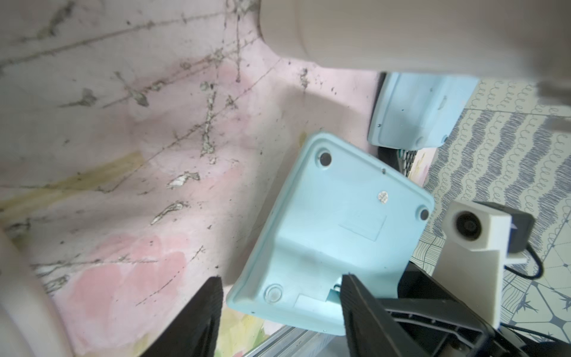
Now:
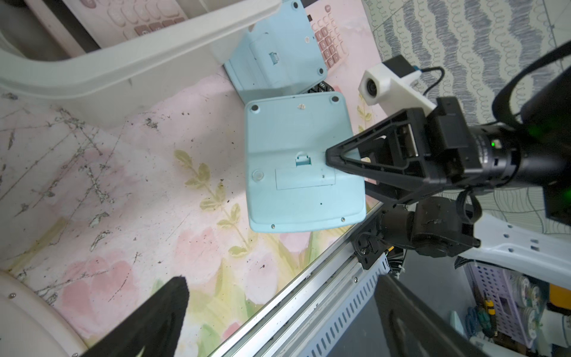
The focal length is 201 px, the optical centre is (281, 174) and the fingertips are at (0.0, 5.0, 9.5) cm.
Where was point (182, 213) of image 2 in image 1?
[267, 214]
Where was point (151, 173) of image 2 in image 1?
[269, 146]
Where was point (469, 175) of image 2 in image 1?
out of view
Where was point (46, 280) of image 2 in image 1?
[61, 249]
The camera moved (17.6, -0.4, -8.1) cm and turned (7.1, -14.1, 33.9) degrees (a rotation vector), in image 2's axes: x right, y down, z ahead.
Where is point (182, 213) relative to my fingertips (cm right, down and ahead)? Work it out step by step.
Match in image 1: (267, 214)
Lens distortion: small
With the camera's turn undone = (267, 214) rotated by (-7.1, 14.1, -33.9) degrees = (348, 227)
Disparity in x = 348 − 182 = 166 px
Pixels from centre = 348 − 281 = 67 px
Depth = (focal length × move right − pixels from centre × move ahead) / disparity = (201 × 17.6 − 67 × (-8.1)) / 166 = (3537.6 − (-542.7)) / 166 = 4080.3 / 166 = 24.6 cm
Right of the camera ≈ -12.2 cm
Down from the camera ≈ 4.6 cm
From the fingertips = (right, down, depth) − fingertips = (-12.2, 4.6, 24.6) − (0.0, 5.0, 9.5) = (-12.2, -0.4, 15.1) cm
Would closing now pinch that exact spot? no
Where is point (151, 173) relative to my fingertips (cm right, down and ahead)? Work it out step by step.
Match in image 1: (269, 146)
Lens distortion: small
With the camera's turn undone = (269, 146) rotated by (-7.1, 14.1, -33.9) degrees = (309, 167)
Disparity in x = 309 − 151 = 158 px
Pixels from centre = 309 − 281 = 28 px
Depth = (focal length × move right − pixels from centre × move ahead) / disparity = (201 × 17.6 − 28 × (-8.1)) / 158 = (3537.6 − (-226.8)) / 158 = 3764.4 / 158 = 23.8 cm
Right of the camera = (x − centre x) × depth / focal length = (151 − 281) × 23.8 / 201 = -15.4 cm
Down from the camera = (y − centre y) × depth / focal length = (173 − 174) × 23.8 / 201 = -0.1 cm
From the fingertips = (right, down, depth) − fingertips = (-15.4, -0.1, 23.8) − (0.0, 5.0, 9.5) = (-15.4, -5.1, 14.3) cm
Would closing now pinch that exact spot? no
